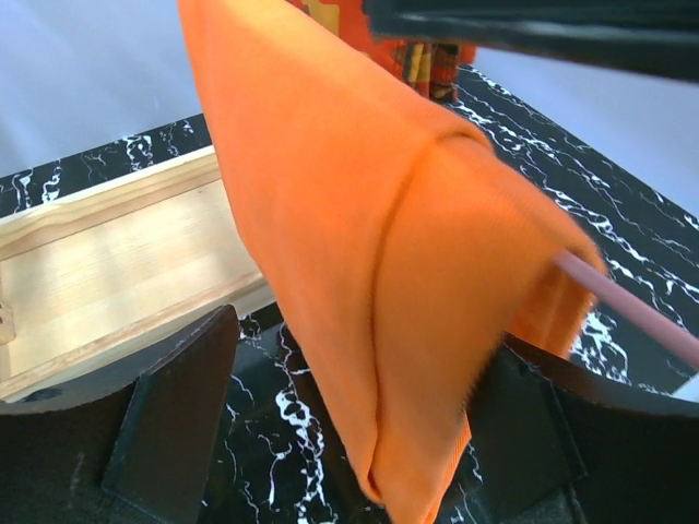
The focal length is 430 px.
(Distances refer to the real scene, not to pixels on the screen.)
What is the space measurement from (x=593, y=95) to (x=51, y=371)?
2.509ft

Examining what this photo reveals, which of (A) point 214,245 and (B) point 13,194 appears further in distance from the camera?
(B) point 13,194

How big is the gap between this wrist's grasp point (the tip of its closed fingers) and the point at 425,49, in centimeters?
28.5

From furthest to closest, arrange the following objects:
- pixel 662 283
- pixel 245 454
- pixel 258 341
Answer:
pixel 662 283, pixel 258 341, pixel 245 454

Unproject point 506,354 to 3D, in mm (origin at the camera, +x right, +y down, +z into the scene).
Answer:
(38, 22, 104)

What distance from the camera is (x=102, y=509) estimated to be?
71mm

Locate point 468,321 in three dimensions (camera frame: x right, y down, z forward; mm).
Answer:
(30, 14, 109)

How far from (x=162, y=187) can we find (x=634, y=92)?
0.651m

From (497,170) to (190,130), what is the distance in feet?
2.199

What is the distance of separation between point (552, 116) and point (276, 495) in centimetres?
68.2

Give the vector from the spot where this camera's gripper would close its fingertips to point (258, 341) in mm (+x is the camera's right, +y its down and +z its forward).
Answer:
(-96, 61, 303)

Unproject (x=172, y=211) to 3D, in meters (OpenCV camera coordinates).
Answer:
(-0.236, -0.072, 0.559)

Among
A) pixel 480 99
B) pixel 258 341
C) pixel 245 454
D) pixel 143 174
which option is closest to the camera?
pixel 245 454

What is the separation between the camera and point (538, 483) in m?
0.085

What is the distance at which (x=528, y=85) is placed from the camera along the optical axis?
718 mm

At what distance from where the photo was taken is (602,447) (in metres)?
0.064

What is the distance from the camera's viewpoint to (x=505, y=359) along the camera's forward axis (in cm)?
10.3

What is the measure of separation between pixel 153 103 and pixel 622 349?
0.711m

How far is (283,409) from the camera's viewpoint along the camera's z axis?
0.408m

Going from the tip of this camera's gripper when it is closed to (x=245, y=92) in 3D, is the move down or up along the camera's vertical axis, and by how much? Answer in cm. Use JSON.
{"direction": "up", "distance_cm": 9.3}

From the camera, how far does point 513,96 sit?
722mm

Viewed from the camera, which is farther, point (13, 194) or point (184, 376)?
point (13, 194)

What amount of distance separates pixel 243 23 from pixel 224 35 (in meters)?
0.016

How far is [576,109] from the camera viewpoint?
661 millimetres

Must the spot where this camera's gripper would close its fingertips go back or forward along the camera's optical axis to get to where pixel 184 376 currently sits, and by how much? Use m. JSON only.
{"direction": "back", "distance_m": 0.049}

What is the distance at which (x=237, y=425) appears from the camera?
400 mm

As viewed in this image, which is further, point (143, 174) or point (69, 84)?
point (69, 84)
